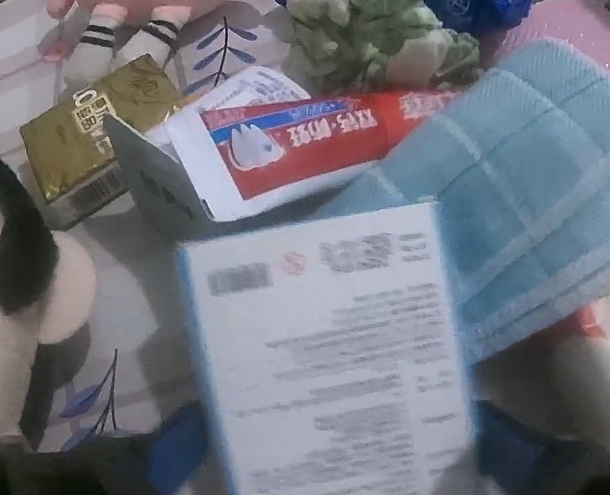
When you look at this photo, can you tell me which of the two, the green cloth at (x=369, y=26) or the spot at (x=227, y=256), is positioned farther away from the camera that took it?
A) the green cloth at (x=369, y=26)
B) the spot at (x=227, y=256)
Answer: A)
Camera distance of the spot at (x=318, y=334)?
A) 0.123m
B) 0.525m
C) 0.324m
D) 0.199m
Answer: A)
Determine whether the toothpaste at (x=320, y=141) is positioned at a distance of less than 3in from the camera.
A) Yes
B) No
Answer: B)
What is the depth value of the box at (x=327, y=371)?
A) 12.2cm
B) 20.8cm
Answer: A)
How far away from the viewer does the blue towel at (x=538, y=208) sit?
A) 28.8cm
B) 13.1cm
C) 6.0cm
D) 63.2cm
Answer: B)
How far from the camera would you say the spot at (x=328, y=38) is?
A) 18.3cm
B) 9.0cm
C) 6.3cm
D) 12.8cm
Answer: A)
